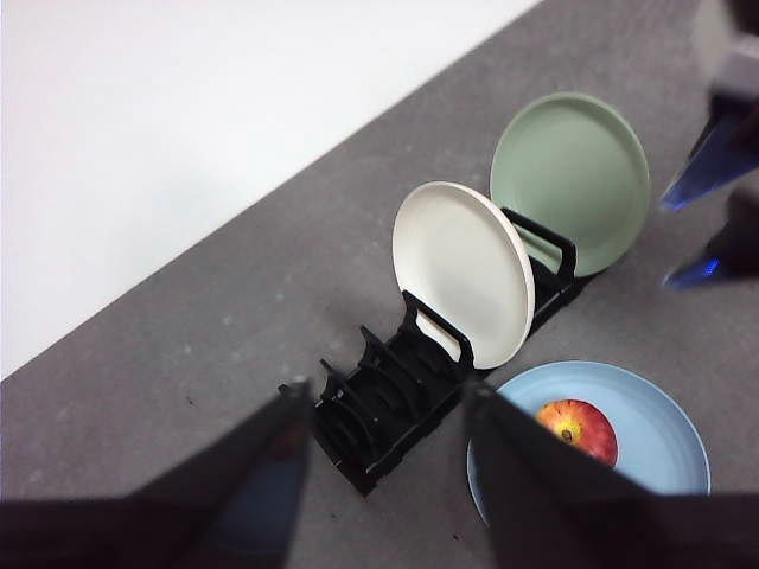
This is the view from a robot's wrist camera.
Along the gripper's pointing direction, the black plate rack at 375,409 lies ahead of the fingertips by 372 mm.
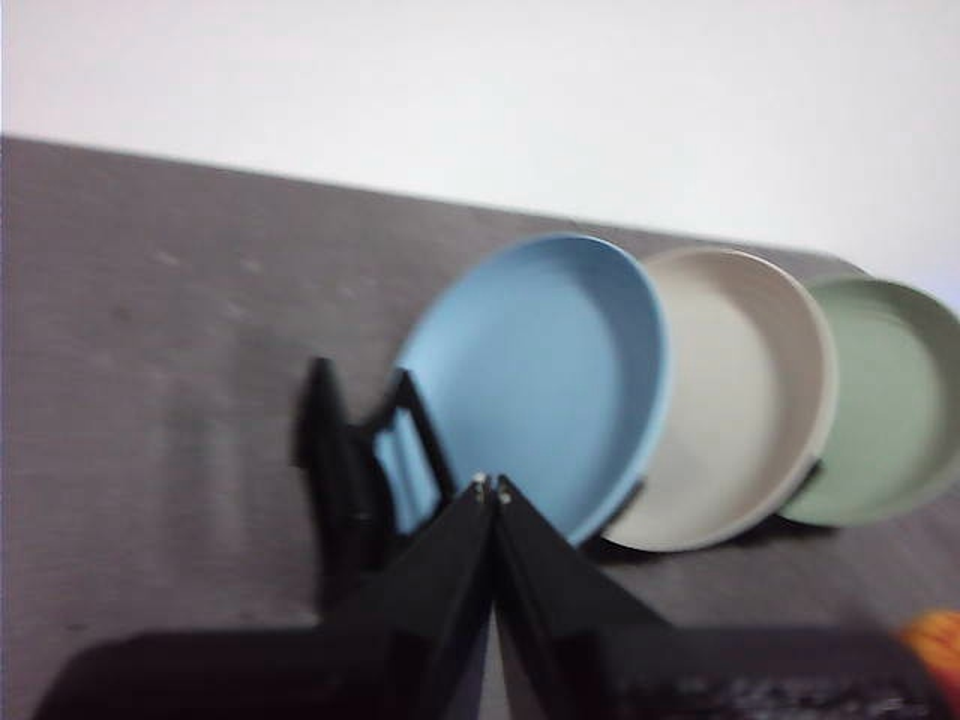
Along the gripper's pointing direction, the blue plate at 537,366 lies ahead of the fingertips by 256 mm.
